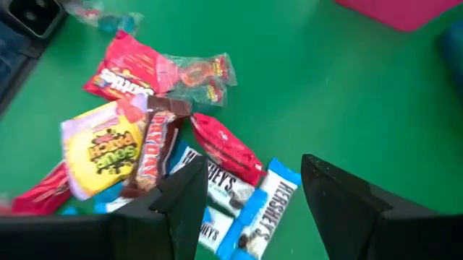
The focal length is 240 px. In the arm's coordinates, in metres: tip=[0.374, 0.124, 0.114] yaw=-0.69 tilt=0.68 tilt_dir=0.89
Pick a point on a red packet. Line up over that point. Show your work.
Red packet: pixel (121, 74)
Going straight down, the gripper lands at: (243, 188)
Error right in the picture ≈ -0.120 m
Error up in the picture ≈ 0.109 m
Picture right, in the arm's axes = (cos(yaw), sin(yaw)) = (cos(-0.69), sin(-0.69)) = (0.771, -0.637)
Picture up, in the arm's axes = (-sin(yaw), cos(yaw)) = (0.637, 0.771)
Move = error right · picture right + error up · picture up = -0.120 · (0.771, -0.637) + 0.109 · (0.637, 0.771) = (-0.023, 0.160) m
Goal = tip + move = (0.374, 0.124) + (-0.023, 0.160) = (0.351, 0.284) m
Length of the move = √((-0.023)² + 0.160²) = 0.162 m
Lined up before the move (within 0.02 m)? 0.162 ≥ 0.02, so no
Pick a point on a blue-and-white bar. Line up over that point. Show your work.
Blue-and-white bar: pixel (265, 206)
Going straight down, the gripper lands at: (243, 188)
Error right in the picture ≈ 0.020 m
Error up in the picture ≈ -0.015 m
Picture right, in the arm's axes = (cos(yaw), sin(yaw)) = (cos(-0.69), sin(-0.69)) = (0.771, -0.637)
Picture up, in the arm's axes = (-sin(yaw), cos(yaw)) = (0.637, 0.771)
Move = error right · picture right + error up · picture up = 0.020 · (0.771, -0.637) + (-0.015) · (0.637, 0.771) = (0.006, -0.024) m
Goal = tip + move = (0.374, 0.124) + (0.006, -0.024) = (0.380, 0.100) m
Length of the move = √(0.006² + (-0.024)²) = 0.025 m
Lined up before the move (within 0.02 m)? 0.025 ≥ 0.02, so no
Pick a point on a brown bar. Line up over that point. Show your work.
Brown bar: pixel (153, 147)
Going straight down, the gripper lands at: (243, 188)
Error right in the picture ≈ -0.075 m
Error up in the picture ≈ 0.031 m
Picture right, in the arm's axes = (cos(yaw), sin(yaw)) = (cos(-0.69), sin(-0.69)) = (0.771, -0.637)
Picture up, in the arm's axes = (-sin(yaw), cos(yaw)) = (0.637, 0.771)
Move = error right · picture right + error up · picture up = -0.075 · (0.771, -0.637) + 0.031 · (0.637, 0.771) = (-0.038, 0.072) m
Goal = tip + move = (0.374, 0.124) + (-0.038, 0.072) = (0.336, 0.196) m
Length of the move = √((-0.038)² + 0.072²) = 0.081 m
Lined up before the move (within 0.02 m)? 0.081 ≥ 0.02, so no
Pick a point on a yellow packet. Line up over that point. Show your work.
Yellow packet: pixel (98, 147)
Going straight down, the gripper lands at: (243, 188)
Error right in the picture ≈ -0.127 m
Error up in the picture ≈ 0.033 m
Picture right, in the arm's axes = (cos(yaw), sin(yaw)) = (cos(-0.69), sin(-0.69)) = (0.771, -0.637)
Picture up, in the arm's axes = (-sin(yaw), cos(yaw)) = (0.637, 0.771)
Move = error right · picture right + error up · picture up = -0.127 · (0.771, -0.637) + 0.033 · (0.637, 0.771) = (-0.077, 0.106) m
Goal = tip + move = (0.374, 0.124) + (-0.077, 0.106) = (0.297, 0.230) m
Length of the move = √((-0.077)² + 0.106²) = 0.131 m
Lined up before the move (within 0.02 m)? 0.131 ≥ 0.02, so no
